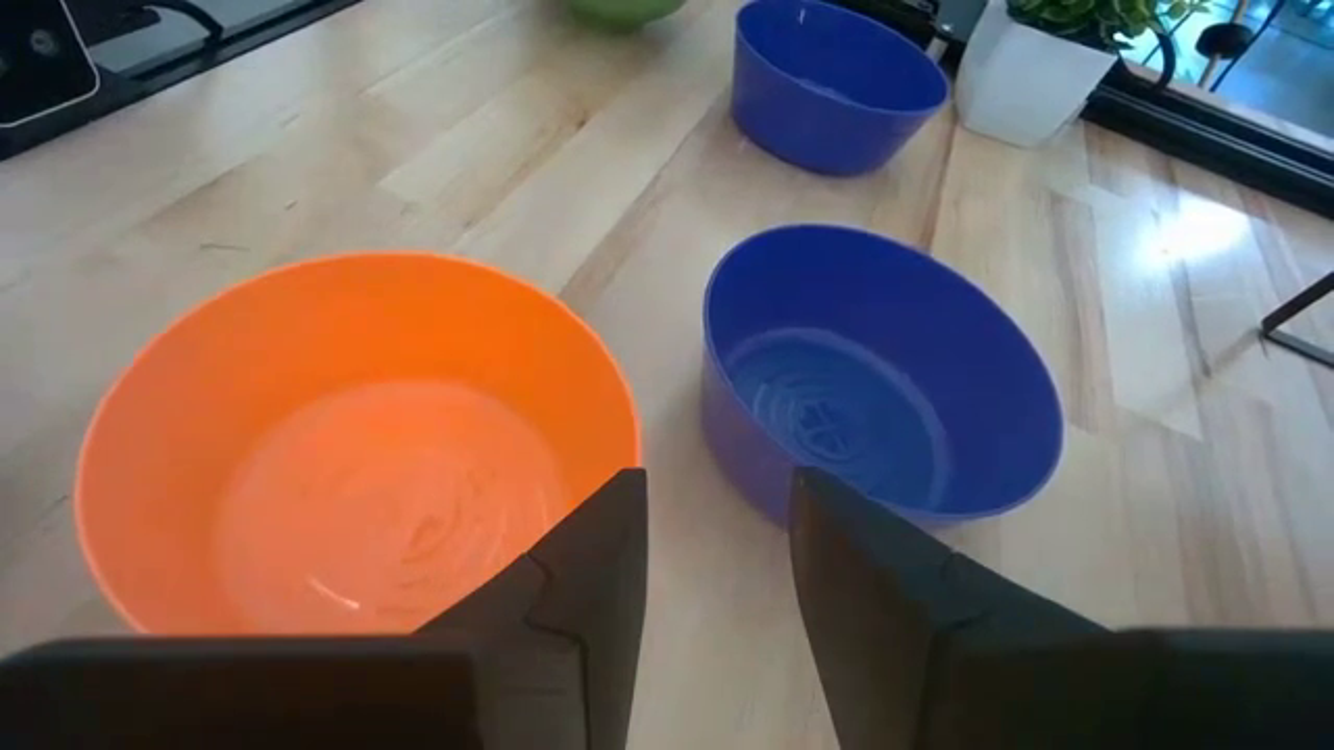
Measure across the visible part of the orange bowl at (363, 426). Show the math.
Real size ~ 11.6 cm
Edge pixels: (84, 442), (638, 442)
Size in pixels = 638 - 84 = 554 px
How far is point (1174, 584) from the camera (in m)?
0.237
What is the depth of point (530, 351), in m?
0.197
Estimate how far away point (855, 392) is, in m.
0.257
